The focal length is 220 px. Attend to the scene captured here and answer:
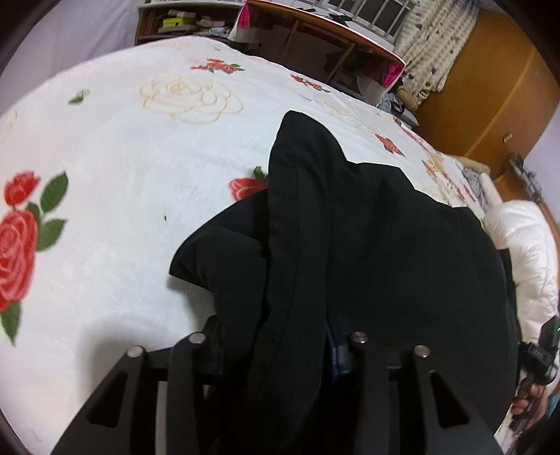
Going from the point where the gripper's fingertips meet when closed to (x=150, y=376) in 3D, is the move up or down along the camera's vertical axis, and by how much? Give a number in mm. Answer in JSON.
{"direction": "down", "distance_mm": 17}

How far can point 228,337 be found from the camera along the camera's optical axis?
0.085m

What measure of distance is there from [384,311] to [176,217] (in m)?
0.175

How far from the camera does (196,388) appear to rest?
2.03 inches

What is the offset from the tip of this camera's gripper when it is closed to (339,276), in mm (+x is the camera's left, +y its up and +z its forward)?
(-45, 9, 15)

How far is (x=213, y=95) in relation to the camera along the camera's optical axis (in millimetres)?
298

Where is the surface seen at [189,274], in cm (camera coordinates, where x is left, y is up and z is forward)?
(5.3, -2.1, 12.2)

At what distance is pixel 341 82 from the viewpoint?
1.074m

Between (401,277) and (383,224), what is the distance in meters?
0.045

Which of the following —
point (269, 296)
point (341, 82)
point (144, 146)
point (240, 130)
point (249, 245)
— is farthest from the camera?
point (341, 82)

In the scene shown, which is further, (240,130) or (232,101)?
(232,101)

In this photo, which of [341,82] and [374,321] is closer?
[374,321]

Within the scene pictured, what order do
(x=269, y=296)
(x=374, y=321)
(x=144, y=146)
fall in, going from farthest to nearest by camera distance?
(x=144, y=146) → (x=374, y=321) → (x=269, y=296)

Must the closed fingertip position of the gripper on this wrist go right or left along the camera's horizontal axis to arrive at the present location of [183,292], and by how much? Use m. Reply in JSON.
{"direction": "left", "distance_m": 0.062}

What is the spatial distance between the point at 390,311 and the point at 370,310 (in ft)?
0.054

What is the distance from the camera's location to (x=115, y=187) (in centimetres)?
14.5

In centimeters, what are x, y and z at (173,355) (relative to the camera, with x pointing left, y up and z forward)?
(3.7, -4.1, 6.3)

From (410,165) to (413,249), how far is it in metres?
0.459

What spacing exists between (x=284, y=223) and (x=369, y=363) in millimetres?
79

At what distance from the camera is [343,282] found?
0.480 feet

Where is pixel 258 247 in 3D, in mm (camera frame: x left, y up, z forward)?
(10, -4, 116)

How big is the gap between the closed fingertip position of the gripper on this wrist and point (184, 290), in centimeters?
6.2

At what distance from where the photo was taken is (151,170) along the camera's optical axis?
0.170m

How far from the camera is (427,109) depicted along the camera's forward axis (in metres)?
1.159

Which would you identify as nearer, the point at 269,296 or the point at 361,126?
the point at 269,296

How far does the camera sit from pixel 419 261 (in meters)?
0.153

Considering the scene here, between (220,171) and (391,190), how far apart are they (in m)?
0.164
